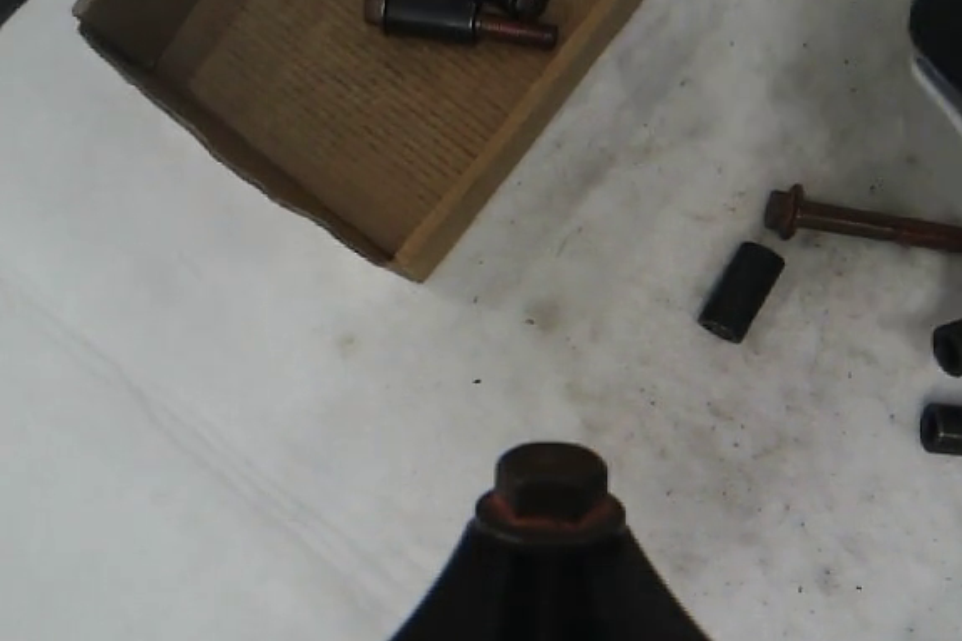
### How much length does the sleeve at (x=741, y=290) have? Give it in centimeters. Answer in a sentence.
The longest measurement of the sleeve at (x=741, y=290) is around 3.6 cm.

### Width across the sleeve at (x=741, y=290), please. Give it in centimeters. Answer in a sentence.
Side to side, the width of the sleeve at (x=741, y=290) is about 1.8 cm.

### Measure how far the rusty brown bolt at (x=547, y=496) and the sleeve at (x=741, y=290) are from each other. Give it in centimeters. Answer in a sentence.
A straight line from the rusty brown bolt at (x=547, y=496) to the sleeve at (x=741, y=290) would be 20.7 cm long.

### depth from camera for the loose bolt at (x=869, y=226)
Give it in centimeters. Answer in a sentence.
The loose bolt at (x=869, y=226) sits 29.9 cm from the camera.

